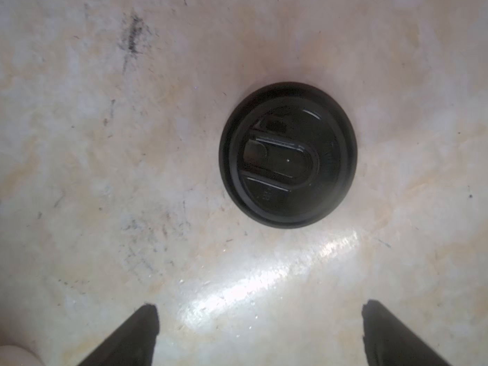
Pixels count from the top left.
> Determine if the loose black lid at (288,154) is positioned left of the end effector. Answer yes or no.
no
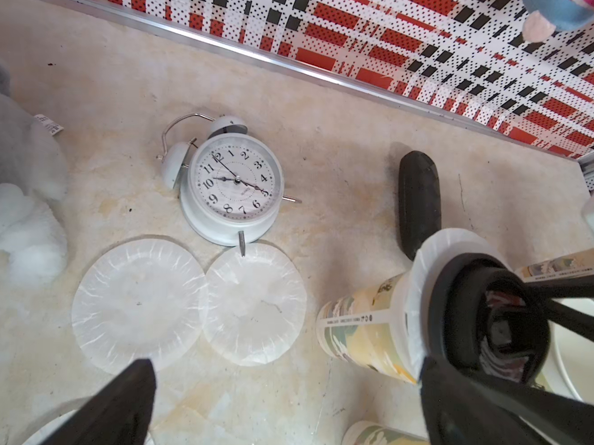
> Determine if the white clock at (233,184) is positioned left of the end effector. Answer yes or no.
yes
